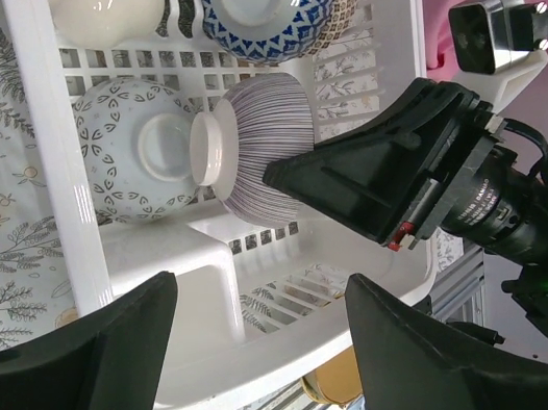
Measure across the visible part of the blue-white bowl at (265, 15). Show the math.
Physical span ≈ 10.0 cm
Edge pixels: (204, 16), (329, 16)
Span in pixels = 329 − 204 = 125 px
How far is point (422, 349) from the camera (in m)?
0.077
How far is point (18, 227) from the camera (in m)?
0.294
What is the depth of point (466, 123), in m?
0.226
